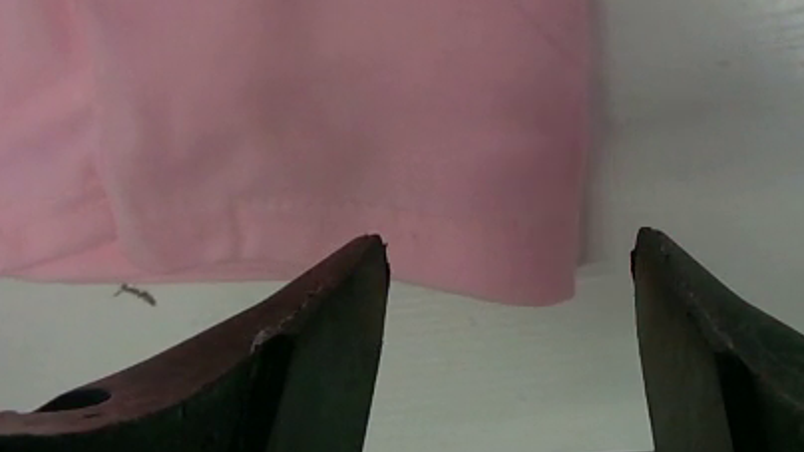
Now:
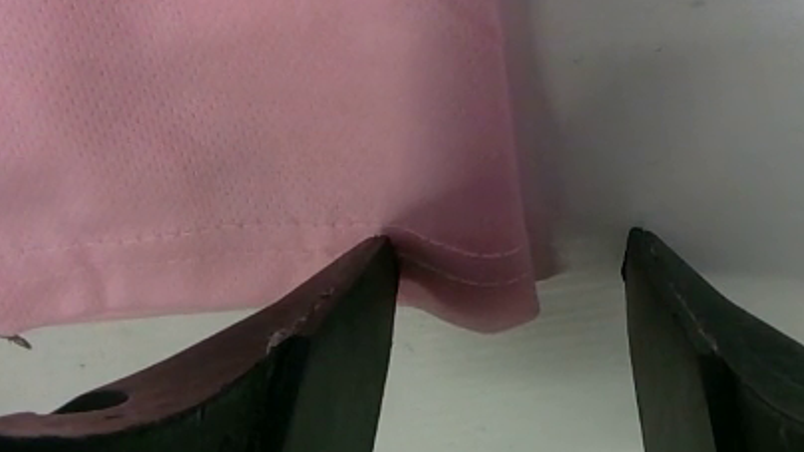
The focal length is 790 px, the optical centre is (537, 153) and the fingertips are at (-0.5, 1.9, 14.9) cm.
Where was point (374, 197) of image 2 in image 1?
[459, 191]
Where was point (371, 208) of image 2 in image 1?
[453, 199]
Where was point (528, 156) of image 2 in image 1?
[588, 162]
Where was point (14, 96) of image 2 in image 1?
[218, 89]
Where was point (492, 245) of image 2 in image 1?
[549, 233]
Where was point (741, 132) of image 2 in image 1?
[743, 160]
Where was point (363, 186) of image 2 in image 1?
[451, 181]
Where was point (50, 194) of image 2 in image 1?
[222, 164]
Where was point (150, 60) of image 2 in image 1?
[318, 70]
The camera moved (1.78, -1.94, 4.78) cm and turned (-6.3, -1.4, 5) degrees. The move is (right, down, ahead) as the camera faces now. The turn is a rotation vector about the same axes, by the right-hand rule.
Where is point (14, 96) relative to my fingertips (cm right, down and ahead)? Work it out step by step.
Same point in image 1: (218, 89)
Lens distortion: small
With the camera's turn undone = (218, 89) rotated by (6.3, 1.4, -5) degrees = (228, 29)
Parallax in x = 228 − 14 = 214 px
Pixels from centre = 228 − 537 = -309 px
Depth = (focal length × move right − pixels from centre × move ahead) ÷ parallax = (790 × 1.78 − (-309) × 4.78) ÷ 214 = (1406.2 − (-1477.02)) ÷ 214 = 2883.22 ÷ 214 = 13.5 cm
Right of the camera ≈ -9.1 cm
Down from the camera ≈ -1.0 cm
From the fingertips = (right, down, depth) − fingertips = (-9.1, -1.0, 13.5) − (-0.5, 1.9, 14.9) = (-8.6, -2.9, -1.4) cm
Between the fingers? no
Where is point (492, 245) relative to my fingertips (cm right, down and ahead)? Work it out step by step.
Same point in image 1: (549, 233)
Lens distortion: small
With the camera's turn undone = (549, 233) rotated by (6.3, 1.4, -5) degrees = (571, 144)
Parallax in y = 144 − 245 = -101 px
Pixels from centre = 144 − 153 = -9 px
Depth = (focal length × move down − pixels from centre × move ahead) ÷ parallax = (790 × (-1.94) − (-9) × 4.78) ÷ (-101) = (-1532.6 − (-43.02)) ÷ (-101) = -1489.58 ÷ (-101) = 14.7 cm
Right of the camera = (x − centre x) × depth ÷ focal length = (492 − 537) × 14.7 ÷ 790 = -0.8 cm
Down from the camera = (y − centre y) × depth ÷ focal length = (245 − 153) × 14.7 ÷ 790 = 1.7 cm
From the fingertips = (right, down, depth) − fingertips = (-0.8, 1.7, 14.7) − (-0.5, 1.9, 14.9) = (-0.3, -0.2, -0.2) cm
Between the fingers? yes
